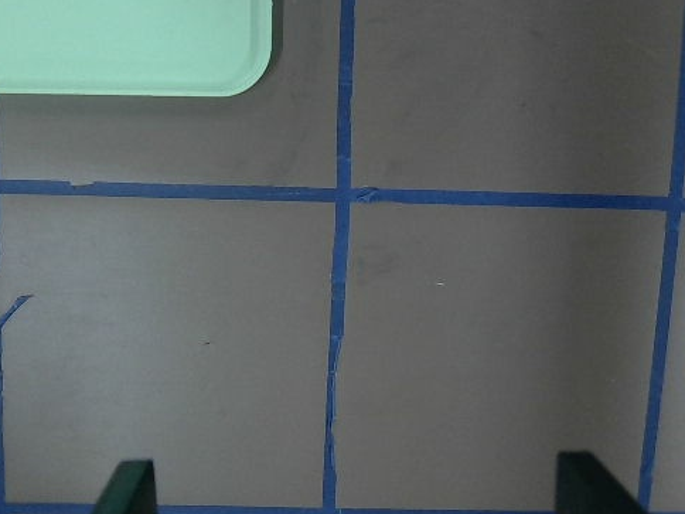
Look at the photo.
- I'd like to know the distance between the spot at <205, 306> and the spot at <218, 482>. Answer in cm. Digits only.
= 13.4
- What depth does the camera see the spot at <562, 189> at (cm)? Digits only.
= 47.6
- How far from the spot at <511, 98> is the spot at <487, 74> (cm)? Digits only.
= 2.4
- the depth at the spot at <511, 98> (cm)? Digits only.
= 46.2
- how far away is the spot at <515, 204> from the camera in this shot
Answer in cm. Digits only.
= 47.5
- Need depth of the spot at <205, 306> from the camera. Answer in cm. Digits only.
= 46.7
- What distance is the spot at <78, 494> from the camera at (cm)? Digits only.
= 48.2
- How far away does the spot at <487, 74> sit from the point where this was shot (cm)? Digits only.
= 45.7
